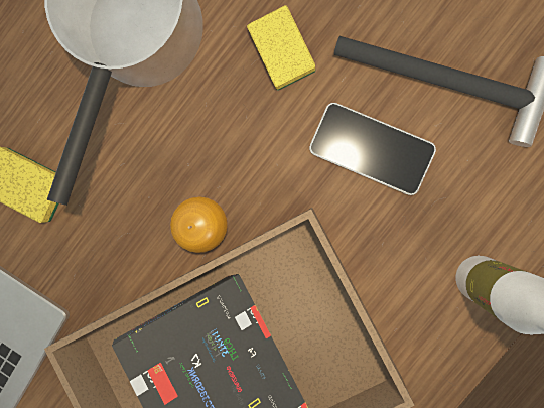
Pixel (x=74, y=83) is further than the box at (x=212, y=385) by how much? (Unit: mm)
Answer: 114 mm
The pot at (x=118, y=23) is further than the bottle at (x=528, y=303) by how much? (Unit: mm)
Answer: 211 mm
Pixel (x=10, y=371) is further than pixel (x=259, y=241) by how much? (Unit: mm)
Answer: 108 mm
What's the distance to the phone at (x=373, y=148) from the camera position? (Unit: mm)
Answer: 563 mm
